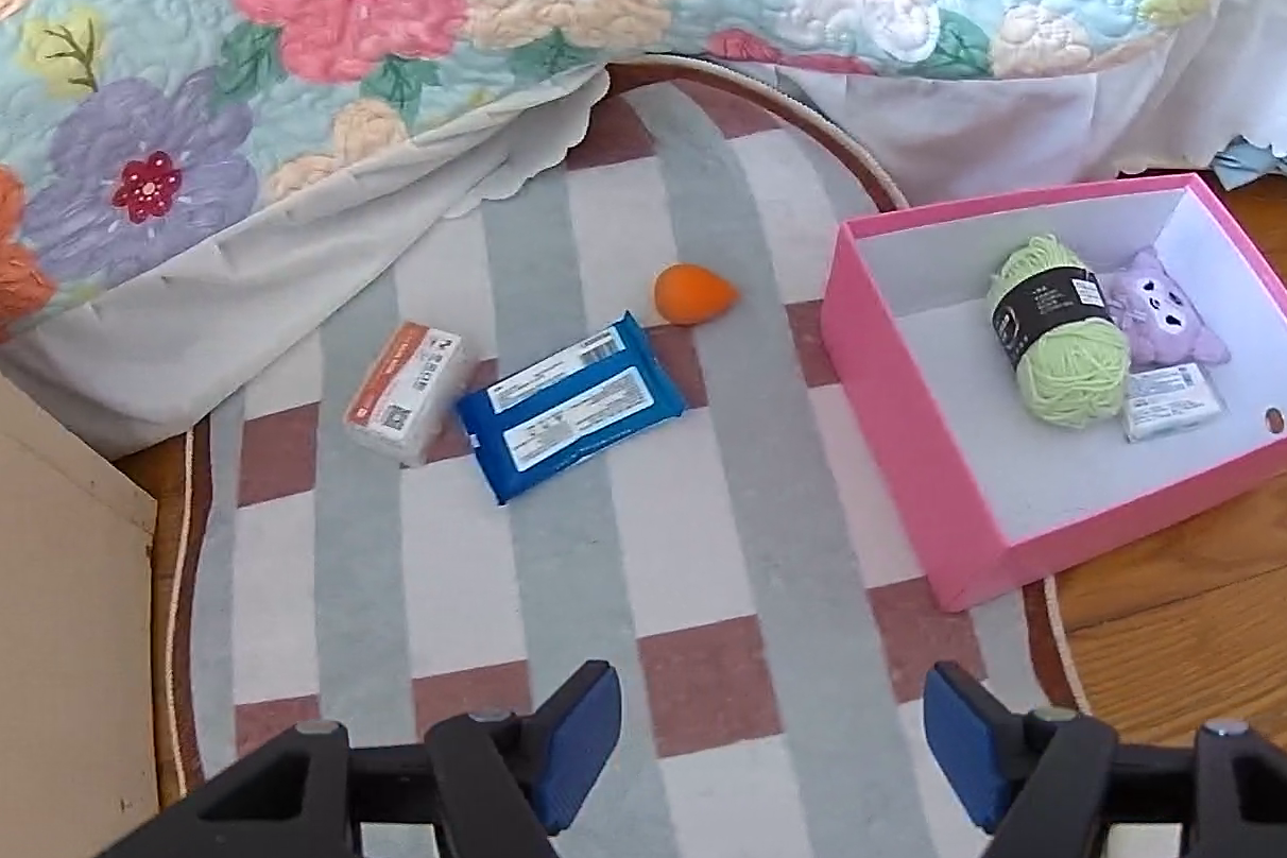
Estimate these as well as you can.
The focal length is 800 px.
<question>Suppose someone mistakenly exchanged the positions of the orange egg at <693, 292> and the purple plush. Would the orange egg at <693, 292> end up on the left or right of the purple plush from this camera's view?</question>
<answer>Right.</answer>
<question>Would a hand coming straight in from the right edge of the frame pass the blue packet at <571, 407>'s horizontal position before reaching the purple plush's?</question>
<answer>No.</answer>
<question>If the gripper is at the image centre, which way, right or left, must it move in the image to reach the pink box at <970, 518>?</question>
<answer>Right.</answer>
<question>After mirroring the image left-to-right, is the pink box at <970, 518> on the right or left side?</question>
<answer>Left.</answer>
